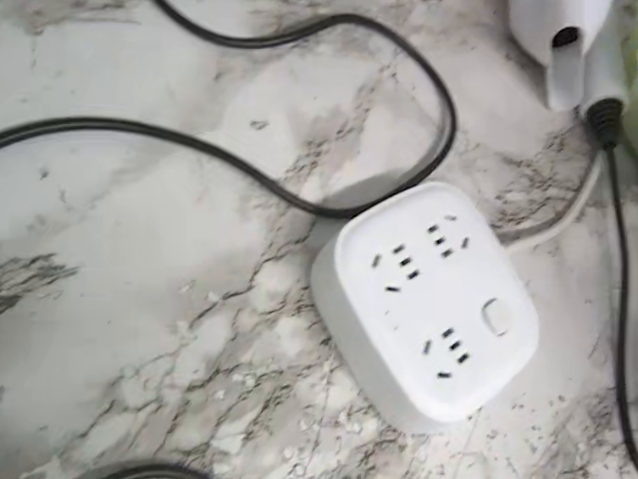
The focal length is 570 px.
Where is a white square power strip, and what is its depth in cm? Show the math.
Pixel: (421, 297)
Edge pixels: (370, 208), (482, 405)
Span in pixels = sqrt((482 - 370)^2 + (405 - 208)^2) = 227 px
Physical span: about 9.4 cm
Depth = focal length * physical span / span in pixels = 570 * 9.4 / 227 = 23.6 cm
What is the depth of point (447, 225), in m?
0.270
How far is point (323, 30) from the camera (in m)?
0.309
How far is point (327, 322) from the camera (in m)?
0.252
